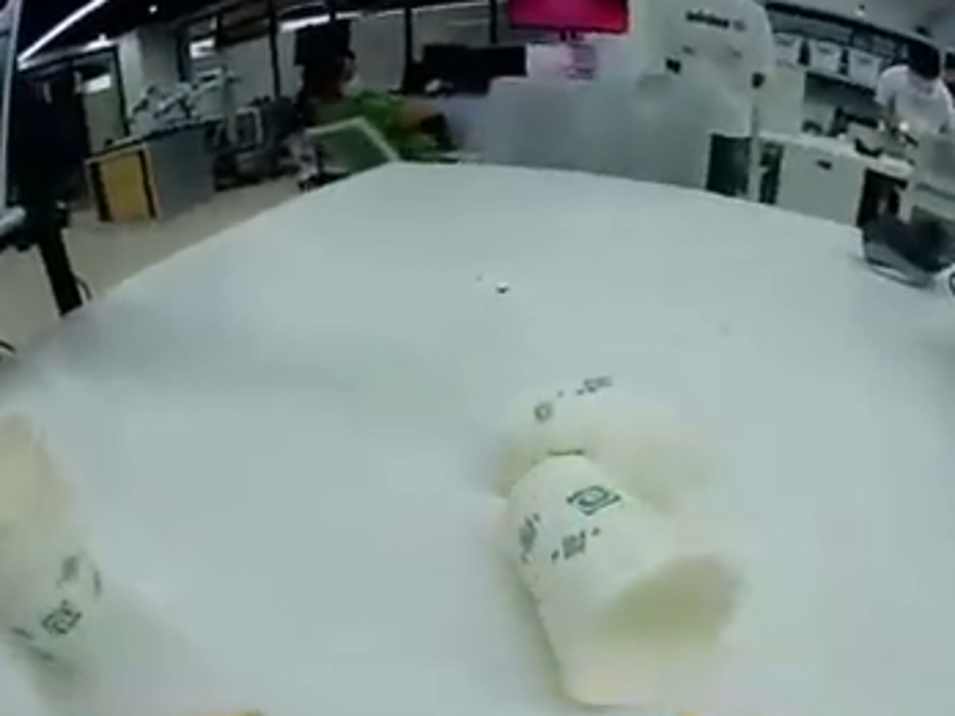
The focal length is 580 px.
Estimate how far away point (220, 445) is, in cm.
34.9
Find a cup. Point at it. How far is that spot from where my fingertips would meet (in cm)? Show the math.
Where the fingertips would meet: pixel (512, 680), depth ~ 12.8 cm
Cup: pixel (635, 599), depth ~ 17.7 cm
Ahead = object depth - fingertip depth = 17.7 - 12.8 = 4.9 cm
Right of the fingertips ~ 4.4 cm
Down from the fingertips ~ -0.5 cm
Straight-line distance = sqrt(ahead**2 + right**2 + down**2) = sqrt(4.9**2 + 4.4**2 + (-0.5)**2) = 6.6 cm
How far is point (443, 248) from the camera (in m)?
0.63
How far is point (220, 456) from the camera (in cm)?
34.1
